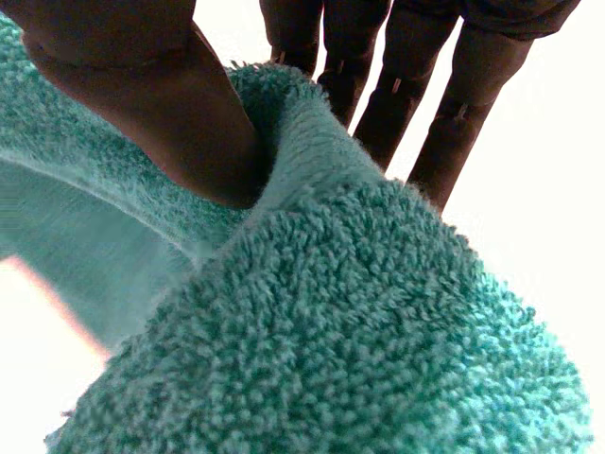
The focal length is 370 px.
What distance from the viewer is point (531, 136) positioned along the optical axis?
0.576 meters

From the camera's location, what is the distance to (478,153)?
0.585 meters

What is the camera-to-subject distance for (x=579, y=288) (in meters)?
0.515

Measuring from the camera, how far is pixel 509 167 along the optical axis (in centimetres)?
57.1

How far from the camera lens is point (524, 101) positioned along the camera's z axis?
59.1 cm

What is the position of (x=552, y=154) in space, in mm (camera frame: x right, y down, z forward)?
(387, -106, 564)

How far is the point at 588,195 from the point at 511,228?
119mm

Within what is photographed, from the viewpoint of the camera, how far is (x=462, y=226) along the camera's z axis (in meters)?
0.563

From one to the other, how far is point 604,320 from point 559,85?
1.188 ft

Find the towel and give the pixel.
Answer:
(359,323)

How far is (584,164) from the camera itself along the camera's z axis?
1.814 feet

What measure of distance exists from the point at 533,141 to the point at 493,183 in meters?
0.093

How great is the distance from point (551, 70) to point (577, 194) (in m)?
0.210

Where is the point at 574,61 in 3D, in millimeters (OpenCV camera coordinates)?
(441, -262, 592)

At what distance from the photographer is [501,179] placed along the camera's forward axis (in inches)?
22.41
